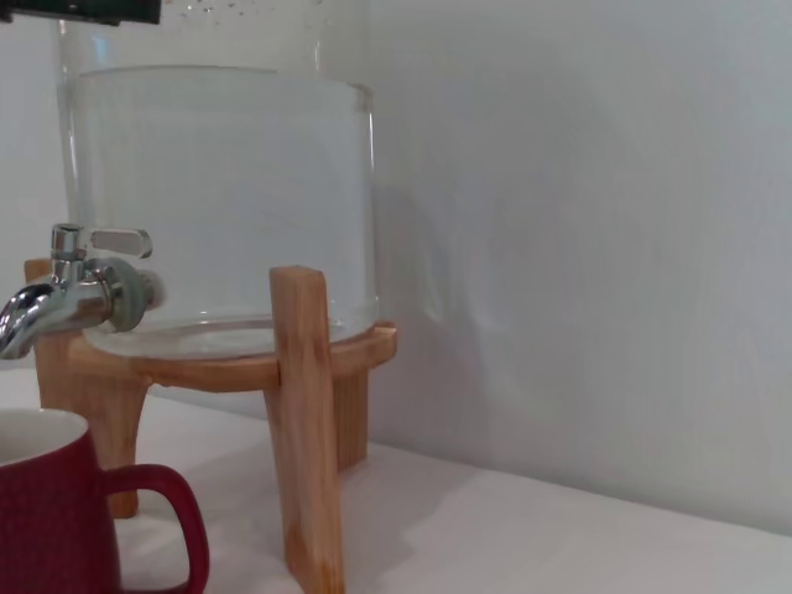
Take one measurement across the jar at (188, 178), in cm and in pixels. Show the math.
True span ≈ 14.3 cm
Edges: (67, 183), (370, 173)
Span in the image = sqrt((370 - 67)^2 + (183 - 173)^2) = 303 px
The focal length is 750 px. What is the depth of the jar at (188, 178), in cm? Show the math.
Depth = focal length * true span / span in the image = 750 * 14.3 / 303 = 35.4 cm
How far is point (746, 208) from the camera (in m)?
0.382
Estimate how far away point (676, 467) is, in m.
0.429
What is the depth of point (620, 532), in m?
0.401
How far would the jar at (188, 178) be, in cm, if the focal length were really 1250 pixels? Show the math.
Depth = focal length * true span / span in the image = 1250 * 14.3 / 303 = 59.0 cm
